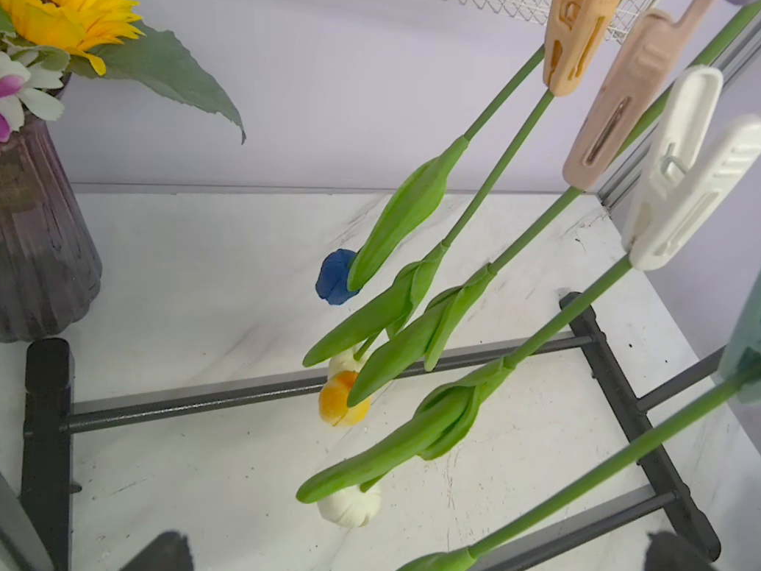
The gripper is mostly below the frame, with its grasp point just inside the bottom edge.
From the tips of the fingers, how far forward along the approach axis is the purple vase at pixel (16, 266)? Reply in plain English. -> 243 millimetres or so.
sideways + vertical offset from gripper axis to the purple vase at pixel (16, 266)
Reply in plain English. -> It's 277 millimetres left and 56 millimetres down in the gripper's frame.
